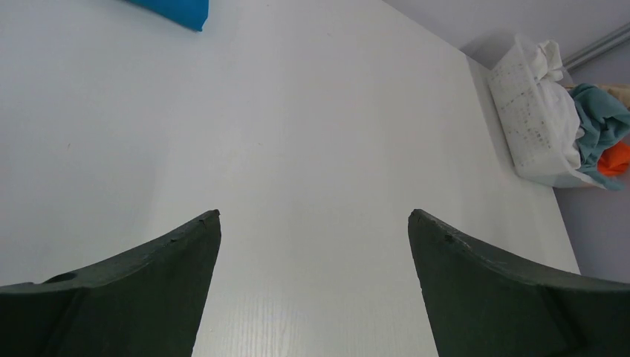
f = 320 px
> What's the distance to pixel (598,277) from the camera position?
69.9 cm
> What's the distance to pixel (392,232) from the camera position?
42.5 cm
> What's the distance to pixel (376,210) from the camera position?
42.3 cm
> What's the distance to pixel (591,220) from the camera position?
72.4 cm
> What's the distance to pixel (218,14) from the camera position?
39.8 cm
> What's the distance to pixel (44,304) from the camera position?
5.4 cm
